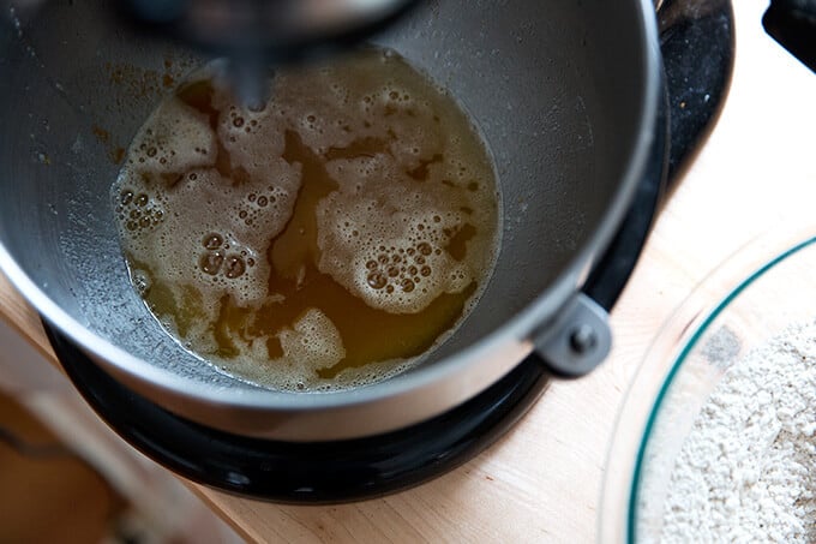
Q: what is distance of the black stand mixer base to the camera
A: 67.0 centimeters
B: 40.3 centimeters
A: A
